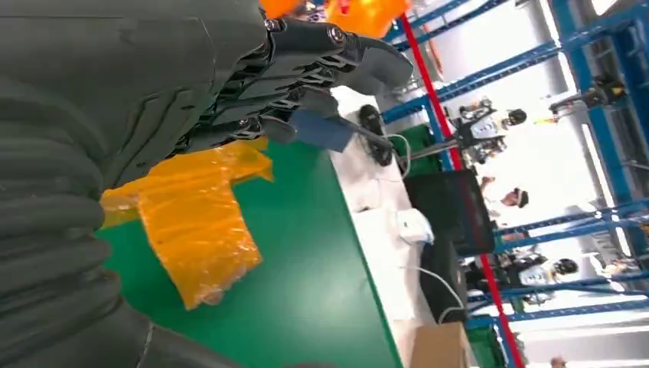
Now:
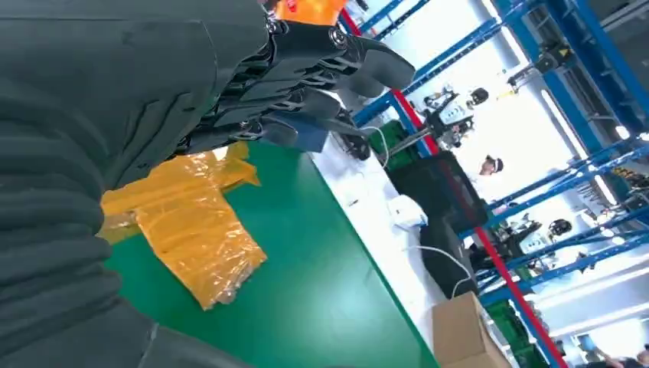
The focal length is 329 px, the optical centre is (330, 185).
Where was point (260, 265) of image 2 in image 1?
[254, 267]
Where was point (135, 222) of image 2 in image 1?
[135, 207]
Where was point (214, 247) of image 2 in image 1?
[211, 243]
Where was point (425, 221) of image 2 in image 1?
[430, 240]
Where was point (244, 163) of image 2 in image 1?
[261, 155]
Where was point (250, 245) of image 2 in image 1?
[248, 245]
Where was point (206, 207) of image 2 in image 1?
[211, 199]
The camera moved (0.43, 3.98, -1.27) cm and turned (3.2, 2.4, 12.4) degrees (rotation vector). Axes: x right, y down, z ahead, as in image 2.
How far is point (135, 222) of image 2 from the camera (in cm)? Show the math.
In image 1: (135, 207)
Lens distortion: small
With the camera's turn undone = (135, 207) rotated by (-3.2, -2.4, -12.4) degrees = (126, 271)
Shift in y = 271 - 222 = 49 px
Pixels from centre = 271 - 185 = 86 px
Depth = (focal length * move down - pixels from centre * move ahead) / shift = (329 * 3.98 - 86 * (-1.27)) / 49 = (1309.42 - (-109.22)) / 49 = 1418.64 / 49 = 29.0 cm
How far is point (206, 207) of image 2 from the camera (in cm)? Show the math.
In image 1: (211, 199)
Lens distortion: small
With the camera's turn undone = (211, 199) rotated by (-3.2, -2.4, -12.4) degrees = (202, 245)
Shift in y = 245 - 207 = 38 px
Pixels from centre = 245 - 185 = 60 px
Depth = (focal length * move down - pixels from centre * move ahead) / shift = (329 * 3.98 - 60 * (-1.27)) / 38 = (1309.42 - (-76.2)) / 38 = 1385.62 / 38 = 36.5 cm
